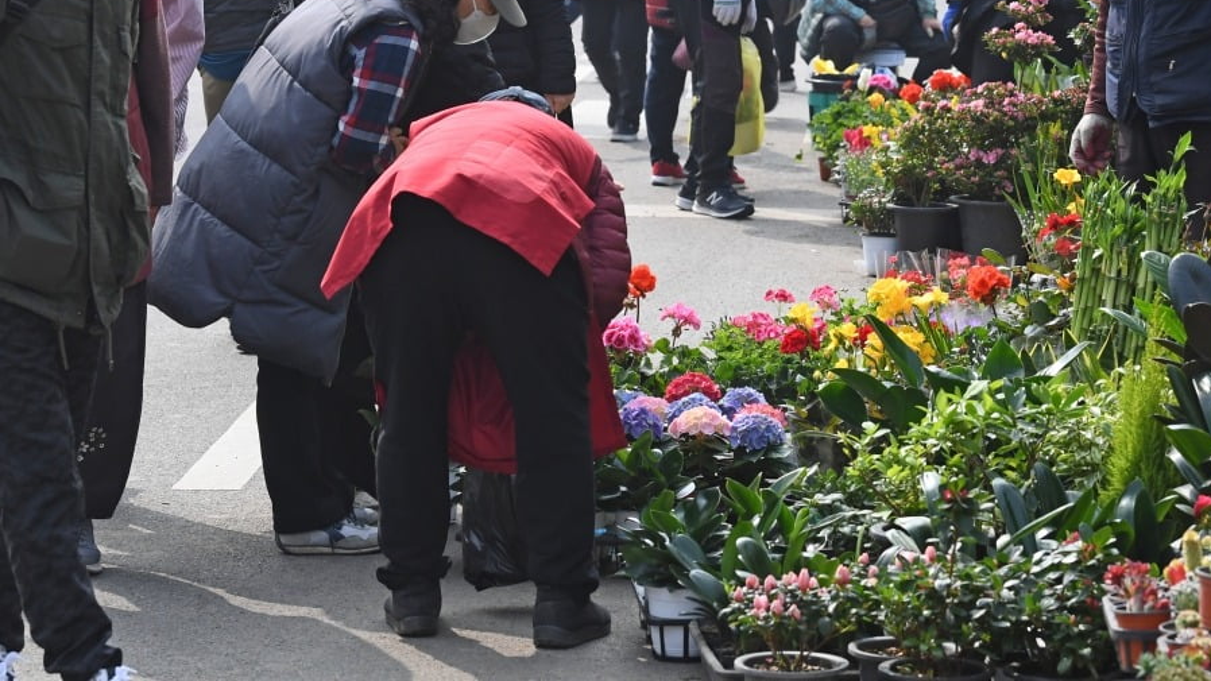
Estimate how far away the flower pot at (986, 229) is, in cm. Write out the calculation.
Opposite edges: (959, 228), (1022, 228)
Physical size ≈ 25.5 cm
Size in pixels = 1022 − 959 = 63 px
Focal length ≈ 4310 px
Depth = focal length × physical size ÷ size in pixels = 4310 × 25.5 ÷ 63 = 1744.5 cm
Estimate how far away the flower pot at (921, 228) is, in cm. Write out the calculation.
Opposite edges: (893, 226), (959, 226)
Physical size ≈ 27.5 cm
Size in pixels = 959 − 893 = 66 px
Depth = focal length × physical size ÷ size in pixels = 4310 × 27.5 ÷ 66 = 1795.8 cm
